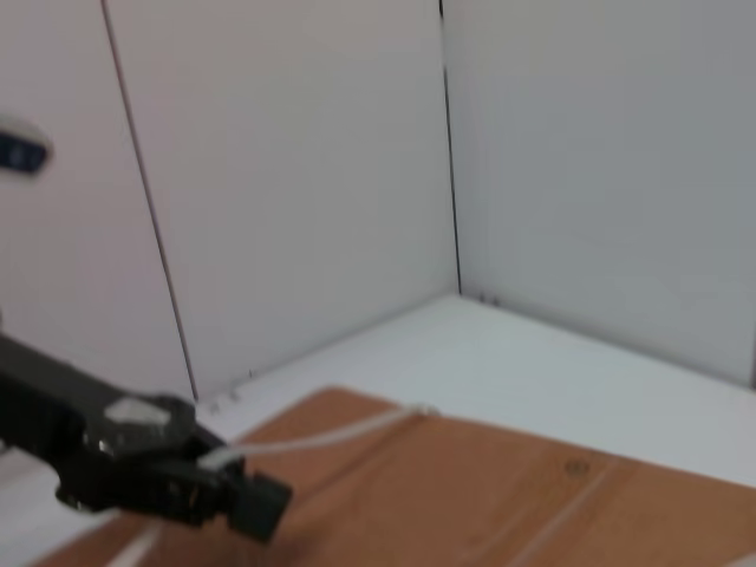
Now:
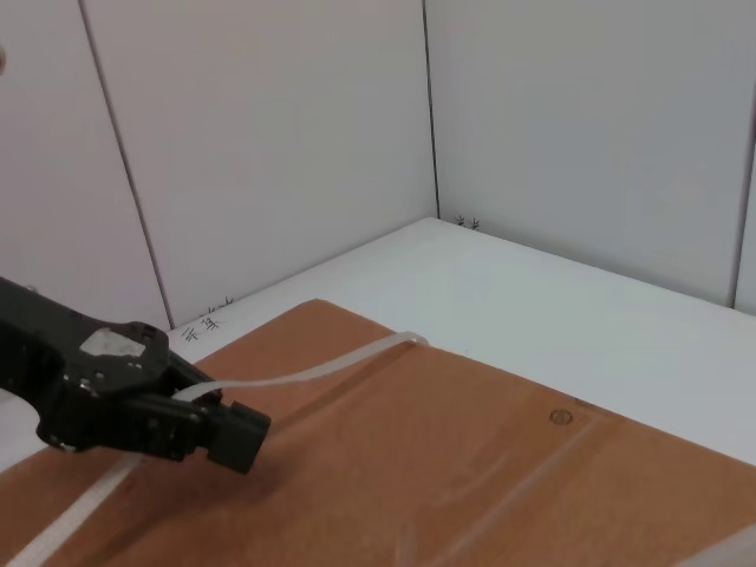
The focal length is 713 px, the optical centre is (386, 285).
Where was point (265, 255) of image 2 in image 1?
[289, 331]
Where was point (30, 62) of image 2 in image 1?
[74, 153]
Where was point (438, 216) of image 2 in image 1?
[460, 292]
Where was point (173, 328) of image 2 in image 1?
[197, 402]
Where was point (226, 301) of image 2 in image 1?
[249, 374]
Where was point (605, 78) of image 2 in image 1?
[619, 165]
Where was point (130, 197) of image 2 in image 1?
[162, 277]
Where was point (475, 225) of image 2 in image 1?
[496, 301]
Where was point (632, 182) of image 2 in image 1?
[648, 265]
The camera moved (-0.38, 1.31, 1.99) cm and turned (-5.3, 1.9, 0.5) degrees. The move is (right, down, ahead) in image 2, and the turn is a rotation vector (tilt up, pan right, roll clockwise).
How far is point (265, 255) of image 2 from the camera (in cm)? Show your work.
In image 1: (289, 331)
Lens distortion: small
Corrected for the turn = (289, 331) rotated by (5.3, -1.9, -0.5) degrees = (265, 266)
Disparity in y = 266 − 255 = 11 px
Pixels from centre = 266 − 285 = -19 px
Depth = (focal length × move down − pixels from centre × move ahead) ÷ disparity = (713 × 1.31 − (-19) × 1.99) ÷ 11 = (934.03 − (-37.81)) ÷ 11 = 971.84 ÷ 11 = 88.3 cm
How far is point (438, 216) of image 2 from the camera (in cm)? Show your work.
In image 1: (460, 292)
Lens distortion: small
Corrected for the turn = (460, 292) rotated by (5.3, -1.9, -0.5) degrees = (436, 225)
Disparity in y = 225 − 216 = 9 px, too small to triangulate
Depth ≈ 106.6 cm
